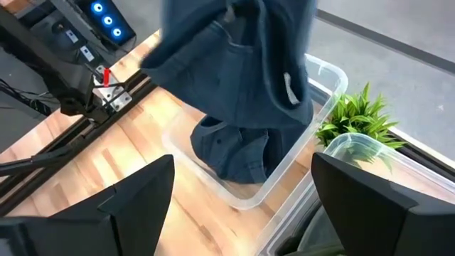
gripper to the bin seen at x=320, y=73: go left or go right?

I'm going with right.

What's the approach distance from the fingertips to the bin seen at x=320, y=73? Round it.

27 cm more.

